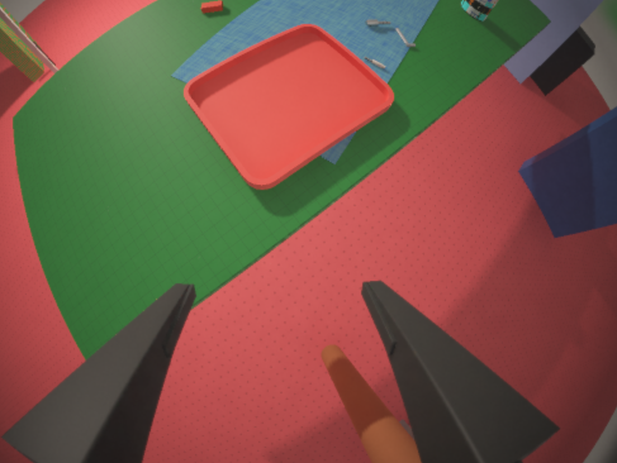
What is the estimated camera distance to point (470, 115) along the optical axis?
133.7 cm

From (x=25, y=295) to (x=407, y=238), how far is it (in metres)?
2.150

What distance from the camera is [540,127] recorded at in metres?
1.429

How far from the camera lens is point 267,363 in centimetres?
103.4

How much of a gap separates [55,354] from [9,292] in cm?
57.1

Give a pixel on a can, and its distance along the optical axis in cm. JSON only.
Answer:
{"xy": [478, 0], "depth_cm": 37.2}

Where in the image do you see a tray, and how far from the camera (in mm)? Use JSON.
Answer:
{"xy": [285, 101], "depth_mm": 326}

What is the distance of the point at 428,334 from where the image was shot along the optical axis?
6.8cm

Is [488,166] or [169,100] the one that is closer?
[169,100]

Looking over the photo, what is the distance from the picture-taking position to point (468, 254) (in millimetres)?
1195

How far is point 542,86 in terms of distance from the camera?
1477mm

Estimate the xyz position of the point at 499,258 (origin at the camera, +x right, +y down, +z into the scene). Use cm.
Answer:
(105.4, 15.9, 121.4)

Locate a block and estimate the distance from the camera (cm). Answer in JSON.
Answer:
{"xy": [212, 6], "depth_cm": 33.9}

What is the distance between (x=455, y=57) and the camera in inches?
15.12

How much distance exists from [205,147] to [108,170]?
151 millimetres

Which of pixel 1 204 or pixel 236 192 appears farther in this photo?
pixel 1 204

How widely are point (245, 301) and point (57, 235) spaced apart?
85.1cm

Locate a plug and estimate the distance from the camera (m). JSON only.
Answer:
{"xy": [374, 23], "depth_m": 0.363}

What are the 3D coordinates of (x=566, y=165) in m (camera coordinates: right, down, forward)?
(1.438, -0.328, 0.959)

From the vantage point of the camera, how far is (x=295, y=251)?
1.117 metres

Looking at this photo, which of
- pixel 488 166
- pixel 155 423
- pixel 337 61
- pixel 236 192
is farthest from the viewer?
pixel 488 166
